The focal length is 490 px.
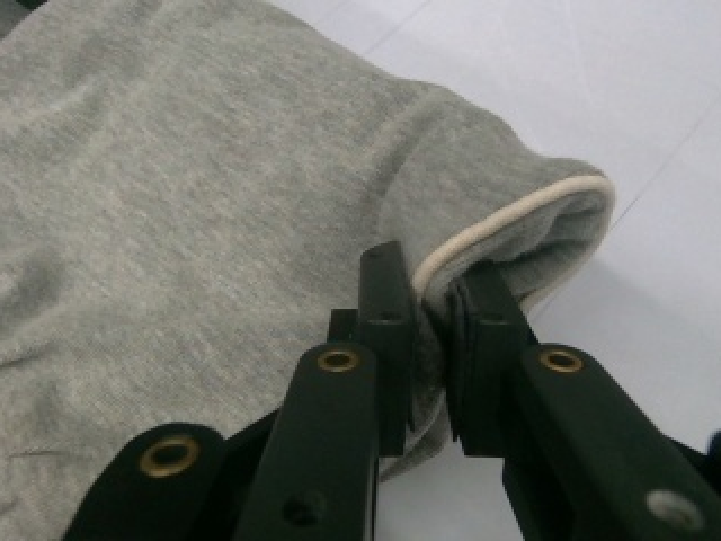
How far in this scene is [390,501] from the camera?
0.126 metres

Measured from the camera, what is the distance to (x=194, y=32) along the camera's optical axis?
0.568ft

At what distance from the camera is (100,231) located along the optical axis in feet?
0.518

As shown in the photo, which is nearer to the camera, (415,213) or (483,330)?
(483,330)

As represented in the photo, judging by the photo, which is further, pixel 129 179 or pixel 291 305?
pixel 129 179

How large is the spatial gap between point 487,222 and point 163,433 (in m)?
0.060

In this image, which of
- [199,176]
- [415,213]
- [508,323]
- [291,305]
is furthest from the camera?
[199,176]

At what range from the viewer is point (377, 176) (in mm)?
127

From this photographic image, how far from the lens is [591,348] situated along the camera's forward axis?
0.137 m

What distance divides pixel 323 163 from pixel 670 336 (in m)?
0.110

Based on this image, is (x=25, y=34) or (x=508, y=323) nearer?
(x=508, y=323)

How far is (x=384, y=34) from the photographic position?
204 mm

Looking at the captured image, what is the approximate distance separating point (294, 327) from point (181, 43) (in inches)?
4.58

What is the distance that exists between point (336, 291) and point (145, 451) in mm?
68

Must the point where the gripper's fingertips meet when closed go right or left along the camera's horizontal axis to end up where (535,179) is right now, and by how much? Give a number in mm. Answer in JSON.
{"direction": "right", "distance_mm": 19}

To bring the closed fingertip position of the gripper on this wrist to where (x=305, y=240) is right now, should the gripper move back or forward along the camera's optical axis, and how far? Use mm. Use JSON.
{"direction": "forward", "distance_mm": 19}

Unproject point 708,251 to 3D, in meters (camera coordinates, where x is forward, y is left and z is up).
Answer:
(0.145, -0.107, 0.006)

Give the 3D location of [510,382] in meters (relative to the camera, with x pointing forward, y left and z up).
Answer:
(0.073, -0.023, -0.017)

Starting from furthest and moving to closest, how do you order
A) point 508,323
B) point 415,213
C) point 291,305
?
point 291,305
point 415,213
point 508,323

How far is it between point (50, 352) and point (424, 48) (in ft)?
0.557

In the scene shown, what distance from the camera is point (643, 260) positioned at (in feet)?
0.480

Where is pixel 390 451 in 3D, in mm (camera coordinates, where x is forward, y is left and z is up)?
(81, -5, -30)

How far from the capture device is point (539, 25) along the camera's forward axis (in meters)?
0.195

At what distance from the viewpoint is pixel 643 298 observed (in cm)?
14.1

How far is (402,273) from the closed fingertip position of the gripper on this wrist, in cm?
2.4

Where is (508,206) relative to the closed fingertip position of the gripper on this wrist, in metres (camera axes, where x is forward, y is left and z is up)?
(-0.025, -0.013, 0.018)

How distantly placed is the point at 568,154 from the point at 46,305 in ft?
0.576
